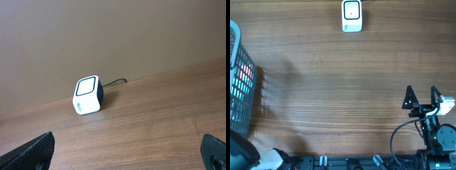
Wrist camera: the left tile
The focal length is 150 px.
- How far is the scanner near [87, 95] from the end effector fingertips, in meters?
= 0.43
